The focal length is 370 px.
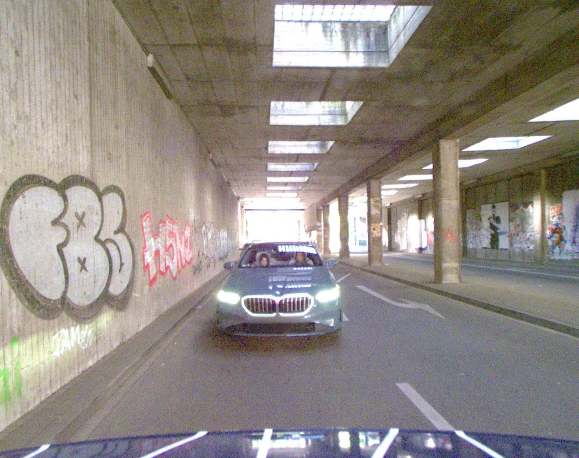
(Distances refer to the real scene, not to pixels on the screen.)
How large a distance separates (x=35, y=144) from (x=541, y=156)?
19.2 meters

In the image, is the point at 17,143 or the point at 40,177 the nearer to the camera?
the point at 17,143

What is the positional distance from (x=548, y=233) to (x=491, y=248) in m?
4.70

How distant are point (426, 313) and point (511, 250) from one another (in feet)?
52.5

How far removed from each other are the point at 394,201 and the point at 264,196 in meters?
15.2

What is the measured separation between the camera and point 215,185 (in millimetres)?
16229

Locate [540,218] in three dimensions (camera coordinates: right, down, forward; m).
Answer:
(11.89, -0.45, 18.53)

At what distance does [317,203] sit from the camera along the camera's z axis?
117ft

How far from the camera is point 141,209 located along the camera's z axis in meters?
6.35

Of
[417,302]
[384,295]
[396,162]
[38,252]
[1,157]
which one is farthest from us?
[396,162]

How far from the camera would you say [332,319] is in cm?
507

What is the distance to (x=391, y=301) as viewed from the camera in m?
9.59

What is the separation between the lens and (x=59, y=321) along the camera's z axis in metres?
3.63

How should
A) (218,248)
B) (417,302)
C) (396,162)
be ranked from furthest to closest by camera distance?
(218,248), (396,162), (417,302)

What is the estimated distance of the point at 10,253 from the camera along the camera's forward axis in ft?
9.78

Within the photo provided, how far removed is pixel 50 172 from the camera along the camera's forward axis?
11.9 feet

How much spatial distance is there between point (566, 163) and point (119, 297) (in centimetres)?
1900

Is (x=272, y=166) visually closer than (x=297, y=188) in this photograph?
Yes

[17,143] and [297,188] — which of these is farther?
[297,188]

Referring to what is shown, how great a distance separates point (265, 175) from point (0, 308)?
1683 cm

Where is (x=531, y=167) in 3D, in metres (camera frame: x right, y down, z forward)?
(11.81, -2.98, 19.11)

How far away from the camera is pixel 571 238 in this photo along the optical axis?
55.8ft

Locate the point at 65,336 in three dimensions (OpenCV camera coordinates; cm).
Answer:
(-235, 112, 372)
